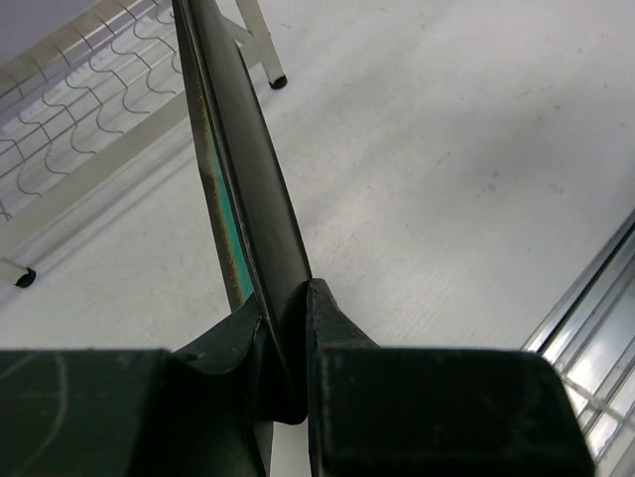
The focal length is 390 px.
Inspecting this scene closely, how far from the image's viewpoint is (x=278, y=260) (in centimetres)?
12.6

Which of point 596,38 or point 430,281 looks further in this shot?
point 596,38

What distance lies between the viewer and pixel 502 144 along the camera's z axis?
0.378m

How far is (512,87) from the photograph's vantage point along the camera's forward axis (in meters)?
0.406

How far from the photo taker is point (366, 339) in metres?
0.088

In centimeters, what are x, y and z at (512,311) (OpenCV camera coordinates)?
(16.2, 5.5, 30.9)

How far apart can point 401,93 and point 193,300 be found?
0.317 m

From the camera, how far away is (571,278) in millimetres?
309

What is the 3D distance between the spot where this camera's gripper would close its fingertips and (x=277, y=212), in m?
0.029

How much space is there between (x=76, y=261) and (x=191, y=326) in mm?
179

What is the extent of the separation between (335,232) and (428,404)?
34.8cm

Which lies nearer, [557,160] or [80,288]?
[557,160]

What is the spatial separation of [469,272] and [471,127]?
16.0 cm

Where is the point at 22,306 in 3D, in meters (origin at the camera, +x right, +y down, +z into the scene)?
(-0.321, 0.072, 0.430)

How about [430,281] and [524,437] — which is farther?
[430,281]

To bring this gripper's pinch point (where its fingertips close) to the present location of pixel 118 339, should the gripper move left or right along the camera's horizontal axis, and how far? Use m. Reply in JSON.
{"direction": "left", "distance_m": 0.184}

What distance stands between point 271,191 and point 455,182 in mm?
276

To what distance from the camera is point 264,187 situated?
13.9 cm

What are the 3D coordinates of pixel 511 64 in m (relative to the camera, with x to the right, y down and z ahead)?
(0.220, -0.194, 0.420)

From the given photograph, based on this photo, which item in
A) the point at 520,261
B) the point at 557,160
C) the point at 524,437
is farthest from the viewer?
the point at 557,160

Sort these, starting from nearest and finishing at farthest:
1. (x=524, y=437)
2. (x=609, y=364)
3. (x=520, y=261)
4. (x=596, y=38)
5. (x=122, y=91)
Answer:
(x=524, y=437)
(x=609, y=364)
(x=520, y=261)
(x=596, y=38)
(x=122, y=91)

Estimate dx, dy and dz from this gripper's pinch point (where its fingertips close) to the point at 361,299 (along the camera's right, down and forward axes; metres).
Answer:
(0.051, 0.033, 0.193)

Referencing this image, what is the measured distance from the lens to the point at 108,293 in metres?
0.409

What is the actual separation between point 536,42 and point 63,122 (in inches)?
22.31

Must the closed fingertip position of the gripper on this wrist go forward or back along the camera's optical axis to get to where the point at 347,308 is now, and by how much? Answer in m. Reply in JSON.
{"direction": "forward", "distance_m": 0.192}

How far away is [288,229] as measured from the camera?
0.495ft

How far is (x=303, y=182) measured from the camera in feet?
1.359
